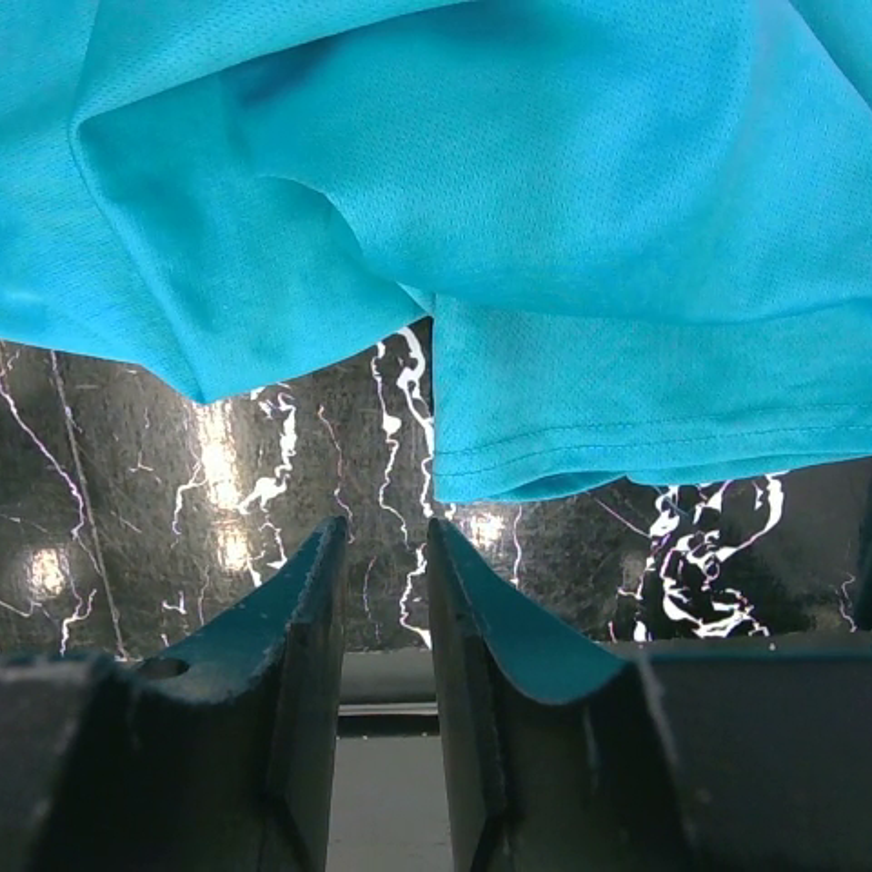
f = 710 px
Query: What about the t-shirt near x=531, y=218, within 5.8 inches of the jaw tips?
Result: yes
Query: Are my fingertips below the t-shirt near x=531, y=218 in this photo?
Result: yes
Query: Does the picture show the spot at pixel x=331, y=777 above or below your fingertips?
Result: below
